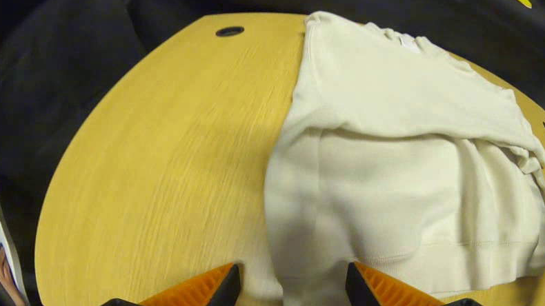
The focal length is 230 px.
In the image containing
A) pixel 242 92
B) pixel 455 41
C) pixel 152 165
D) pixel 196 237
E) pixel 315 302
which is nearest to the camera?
pixel 315 302

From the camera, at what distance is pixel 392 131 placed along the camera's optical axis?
18.6 cm

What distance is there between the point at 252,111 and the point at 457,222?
0.773 feet

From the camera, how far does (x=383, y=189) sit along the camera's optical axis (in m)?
0.156

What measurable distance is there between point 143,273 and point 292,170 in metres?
0.160

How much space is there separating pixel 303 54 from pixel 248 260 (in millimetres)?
264

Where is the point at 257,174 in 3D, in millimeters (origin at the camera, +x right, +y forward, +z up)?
(-13, 183, -20)

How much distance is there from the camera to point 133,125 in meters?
0.234

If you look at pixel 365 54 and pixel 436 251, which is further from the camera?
pixel 365 54

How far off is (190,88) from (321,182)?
0.214 meters

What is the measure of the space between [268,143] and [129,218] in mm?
153

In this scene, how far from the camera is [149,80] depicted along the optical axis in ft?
0.963

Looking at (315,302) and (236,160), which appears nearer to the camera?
(315,302)

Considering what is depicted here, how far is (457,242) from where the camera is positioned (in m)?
0.126

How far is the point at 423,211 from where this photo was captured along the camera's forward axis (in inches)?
5.58

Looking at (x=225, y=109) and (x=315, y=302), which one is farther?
(x=225, y=109)

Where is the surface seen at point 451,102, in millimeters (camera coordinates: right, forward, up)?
(246, 229, 93)

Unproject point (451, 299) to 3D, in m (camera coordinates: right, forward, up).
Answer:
(0.147, 0.096, -0.135)

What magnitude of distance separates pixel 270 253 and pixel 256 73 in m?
0.237

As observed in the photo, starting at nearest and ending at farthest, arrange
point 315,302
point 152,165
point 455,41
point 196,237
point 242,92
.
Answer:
1. point 315,302
2. point 196,237
3. point 152,165
4. point 242,92
5. point 455,41

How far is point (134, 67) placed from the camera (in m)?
0.327

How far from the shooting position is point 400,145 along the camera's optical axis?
182 mm

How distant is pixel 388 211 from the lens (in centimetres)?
14.4
